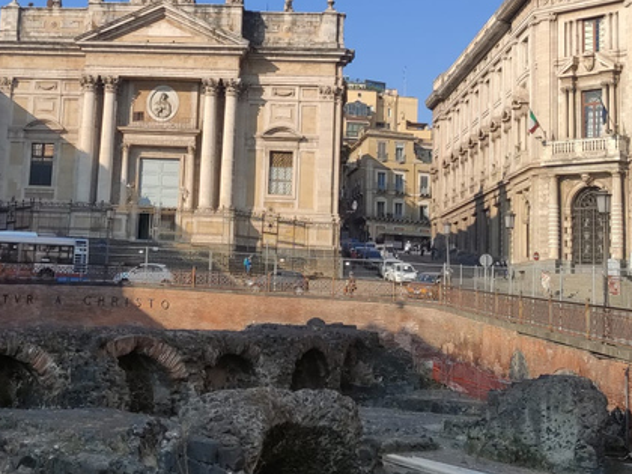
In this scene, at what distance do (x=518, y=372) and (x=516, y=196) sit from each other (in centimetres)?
2319

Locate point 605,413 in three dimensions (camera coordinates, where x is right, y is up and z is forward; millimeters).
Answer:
(4938, -3046, 13689)

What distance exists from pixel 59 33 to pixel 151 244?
50.7 feet

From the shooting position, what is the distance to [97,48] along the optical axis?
43290mm

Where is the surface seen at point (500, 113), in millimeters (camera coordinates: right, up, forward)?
(10689, 7202, 47081)

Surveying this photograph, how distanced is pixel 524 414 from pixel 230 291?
19518mm

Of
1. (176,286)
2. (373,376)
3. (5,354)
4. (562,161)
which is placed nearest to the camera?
(5,354)

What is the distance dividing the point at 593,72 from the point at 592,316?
81.8 feet

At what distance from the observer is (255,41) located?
4593cm

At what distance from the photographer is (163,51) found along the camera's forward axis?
143 ft

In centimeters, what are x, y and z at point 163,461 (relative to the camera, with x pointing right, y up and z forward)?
(-157, -232, 766)

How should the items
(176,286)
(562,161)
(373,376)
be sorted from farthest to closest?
(562,161) → (176,286) → (373,376)

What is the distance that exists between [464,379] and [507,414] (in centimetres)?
1255

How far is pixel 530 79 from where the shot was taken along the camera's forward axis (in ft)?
138

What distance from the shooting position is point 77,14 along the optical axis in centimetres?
4570

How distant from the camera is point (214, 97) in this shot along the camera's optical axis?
1725 inches

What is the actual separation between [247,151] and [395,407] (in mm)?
27112

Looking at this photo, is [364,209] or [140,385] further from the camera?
[364,209]

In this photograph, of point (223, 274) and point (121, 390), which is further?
point (223, 274)

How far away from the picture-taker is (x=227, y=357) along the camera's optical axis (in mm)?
21246

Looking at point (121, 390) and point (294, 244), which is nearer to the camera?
point (121, 390)

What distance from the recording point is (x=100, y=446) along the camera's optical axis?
980 centimetres

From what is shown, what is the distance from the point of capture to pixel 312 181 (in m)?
45.1
